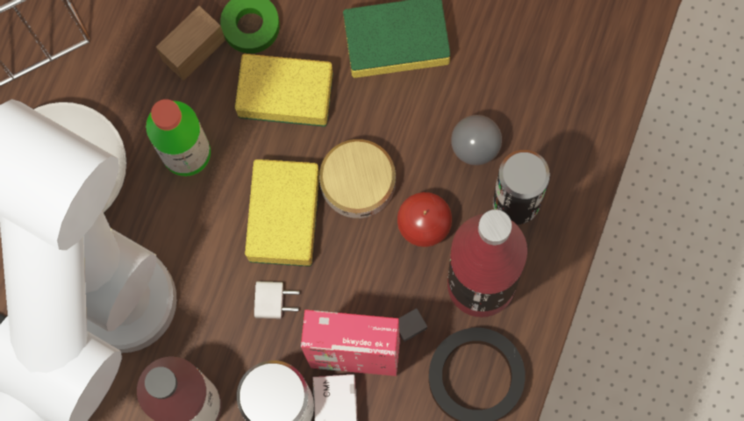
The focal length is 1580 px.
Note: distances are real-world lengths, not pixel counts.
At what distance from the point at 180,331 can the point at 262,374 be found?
16.3 centimetres

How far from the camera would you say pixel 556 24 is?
1.832 meters

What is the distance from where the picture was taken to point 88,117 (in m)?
1.791

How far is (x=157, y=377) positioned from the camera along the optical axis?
153.2 cm

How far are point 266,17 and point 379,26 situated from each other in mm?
132

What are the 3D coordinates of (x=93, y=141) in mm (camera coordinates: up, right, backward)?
(79, -318, -1805)

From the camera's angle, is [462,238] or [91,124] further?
[91,124]

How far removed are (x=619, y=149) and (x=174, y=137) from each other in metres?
0.506

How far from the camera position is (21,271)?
1.340 metres

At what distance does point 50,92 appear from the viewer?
5.999 feet

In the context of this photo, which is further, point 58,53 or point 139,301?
point 58,53

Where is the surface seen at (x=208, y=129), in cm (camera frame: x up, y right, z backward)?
(9.3, -18.8, -181.4)

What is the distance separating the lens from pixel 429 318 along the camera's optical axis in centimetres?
175.9

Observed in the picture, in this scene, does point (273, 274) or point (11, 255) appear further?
point (273, 274)

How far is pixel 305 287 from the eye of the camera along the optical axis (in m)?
1.770

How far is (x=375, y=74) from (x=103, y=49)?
31.7 cm

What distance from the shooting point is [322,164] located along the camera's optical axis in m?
1.768
